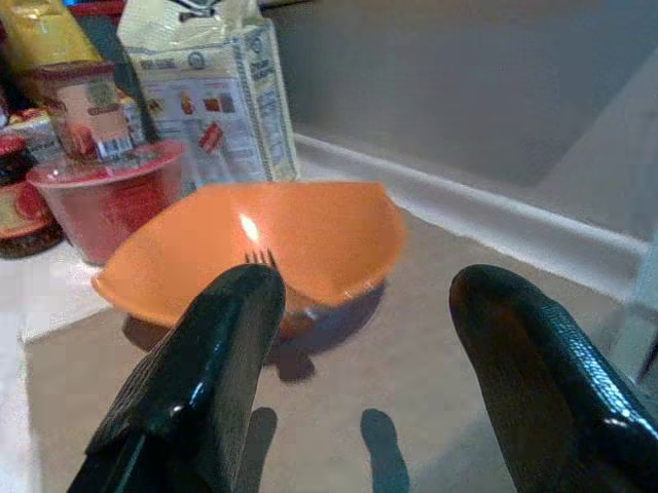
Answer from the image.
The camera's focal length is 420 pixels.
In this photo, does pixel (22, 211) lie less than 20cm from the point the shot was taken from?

no

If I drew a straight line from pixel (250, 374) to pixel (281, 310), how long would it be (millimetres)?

about 29mm

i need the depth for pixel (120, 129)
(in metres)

about 0.382m

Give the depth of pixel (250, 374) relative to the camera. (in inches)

about 3.2in

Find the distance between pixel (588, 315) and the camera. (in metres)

about 0.265m

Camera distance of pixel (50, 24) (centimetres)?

about 40.6cm

